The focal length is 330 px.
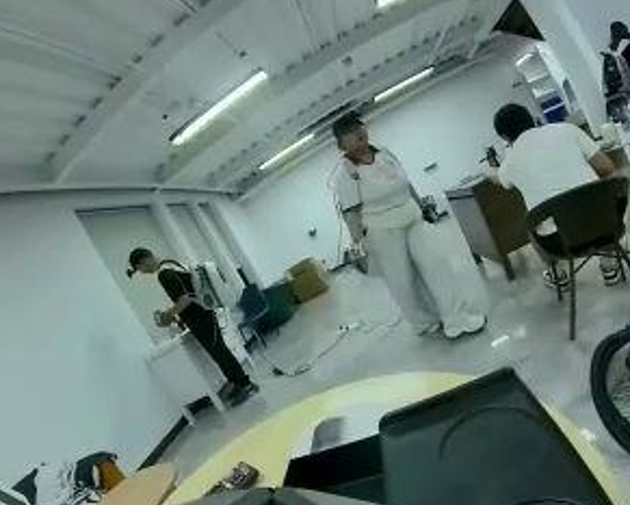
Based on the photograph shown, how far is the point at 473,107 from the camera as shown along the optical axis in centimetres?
532.1

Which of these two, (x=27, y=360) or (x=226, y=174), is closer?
(x=27, y=360)

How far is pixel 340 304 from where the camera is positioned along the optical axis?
417.1 cm

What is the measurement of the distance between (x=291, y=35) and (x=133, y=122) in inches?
71.33

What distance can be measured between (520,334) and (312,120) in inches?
179.04

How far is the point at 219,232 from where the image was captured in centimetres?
509.5

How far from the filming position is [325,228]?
5.37 m

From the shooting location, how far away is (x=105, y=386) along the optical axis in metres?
2.17

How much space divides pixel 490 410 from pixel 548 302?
197.6 centimetres

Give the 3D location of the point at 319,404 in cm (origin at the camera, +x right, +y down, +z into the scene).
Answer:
(1.2, 26.3, 53.1)

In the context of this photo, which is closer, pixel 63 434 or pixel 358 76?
pixel 63 434

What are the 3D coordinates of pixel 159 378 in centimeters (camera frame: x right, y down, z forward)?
(-146.9, 114.9, 269.7)

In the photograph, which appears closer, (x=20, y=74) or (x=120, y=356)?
(x=20, y=74)

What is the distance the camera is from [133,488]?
0.99 meters

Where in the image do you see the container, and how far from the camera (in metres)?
(486, 464), 0.195 metres

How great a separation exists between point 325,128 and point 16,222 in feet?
14.57

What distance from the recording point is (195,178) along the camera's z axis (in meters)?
5.10

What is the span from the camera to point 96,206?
317.6 centimetres
